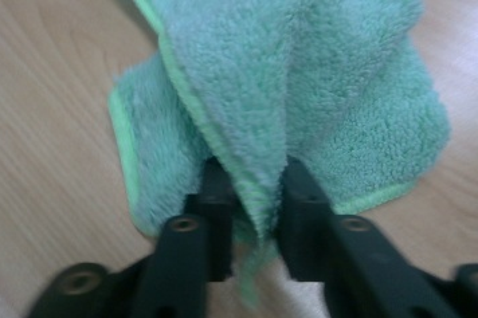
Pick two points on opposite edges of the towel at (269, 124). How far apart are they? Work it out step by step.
Physical size ~ 12.7 cm
Edges: (113, 124), (447, 124)
Apparent size = 447 - 113 = 334 px
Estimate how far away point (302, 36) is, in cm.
10.6
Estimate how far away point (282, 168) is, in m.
0.092
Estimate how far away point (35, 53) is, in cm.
15.2
